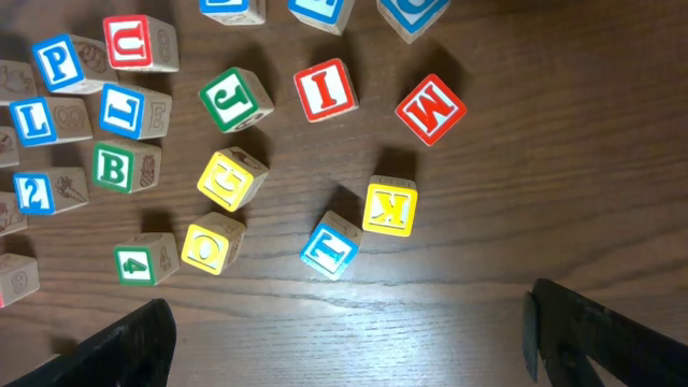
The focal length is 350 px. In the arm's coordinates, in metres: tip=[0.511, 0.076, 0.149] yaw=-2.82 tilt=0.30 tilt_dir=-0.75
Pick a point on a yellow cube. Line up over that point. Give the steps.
Yellow cube: pixel (392, 194)
Going straight down, the gripper lands at: (370, 215)
Gap right in the picture ≈ 0.013 m
Gap up in the picture ≈ 0.014 m
Picture right, in the arm's axes = (cos(yaw), sin(yaw)) = (cos(-2.82), sin(-2.82)) = (-0.949, -0.316)
Picture up, in the arm's axes = (-sin(yaw), cos(yaw)) = (0.316, -0.949)
Move = gap right × picture right + gap up × picture up = 0.013 × (-0.949, -0.316) + 0.014 × (0.316, -0.949) = (-0.008, -0.017) m
New position = tip + move = (0.511, 0.076) + (-0.008, -0.017) = (0.503, 0.059) m
Length of the move = √((-0.008)² + (-0.017)²) = 0.019 m
Lined up before the move (within 0.02 m)? 0.019 < 0.02, so yes
